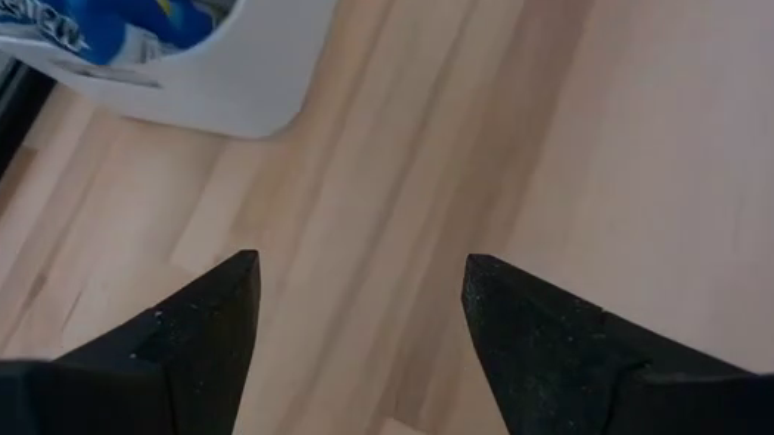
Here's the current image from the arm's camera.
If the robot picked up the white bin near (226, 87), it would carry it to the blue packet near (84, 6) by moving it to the left in the frame.
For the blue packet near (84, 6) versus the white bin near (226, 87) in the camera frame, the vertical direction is up.
